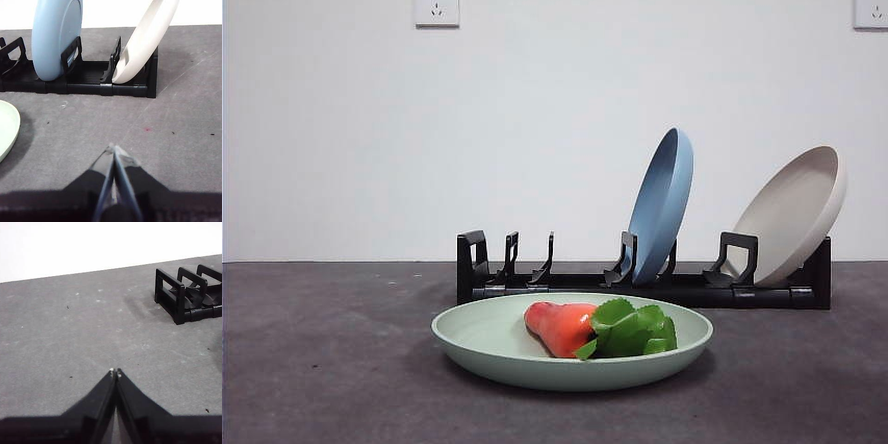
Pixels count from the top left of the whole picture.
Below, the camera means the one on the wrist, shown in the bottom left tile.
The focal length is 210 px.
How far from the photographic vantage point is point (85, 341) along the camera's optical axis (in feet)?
1.232

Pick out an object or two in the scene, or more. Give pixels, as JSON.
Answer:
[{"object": "rack", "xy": [195, 296]}]

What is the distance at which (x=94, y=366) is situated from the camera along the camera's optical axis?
1.046 ft

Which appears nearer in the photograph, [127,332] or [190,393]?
[190,393]

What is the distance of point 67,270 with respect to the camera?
0.728m

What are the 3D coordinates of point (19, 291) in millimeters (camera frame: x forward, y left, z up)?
(619, 265, 122)

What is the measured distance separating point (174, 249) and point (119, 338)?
561 mm

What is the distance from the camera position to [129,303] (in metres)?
0.501

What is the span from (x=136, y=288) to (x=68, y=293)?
7.41 inches

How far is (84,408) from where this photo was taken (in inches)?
3.29

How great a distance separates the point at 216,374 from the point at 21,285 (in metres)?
0.603

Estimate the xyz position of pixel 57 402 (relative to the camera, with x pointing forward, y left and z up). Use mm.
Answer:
(267, 67, -88)

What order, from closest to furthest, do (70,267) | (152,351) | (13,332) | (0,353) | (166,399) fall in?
(166,399) < (152,351) < (0,353) < (13,332) < (70,267)

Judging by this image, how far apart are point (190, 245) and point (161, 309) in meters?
0.467

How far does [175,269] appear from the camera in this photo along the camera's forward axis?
27.37 inches

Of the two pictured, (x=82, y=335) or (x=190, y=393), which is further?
(x=82, y=335)

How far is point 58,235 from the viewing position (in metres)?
0.669

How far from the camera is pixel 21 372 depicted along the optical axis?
31.8 cm
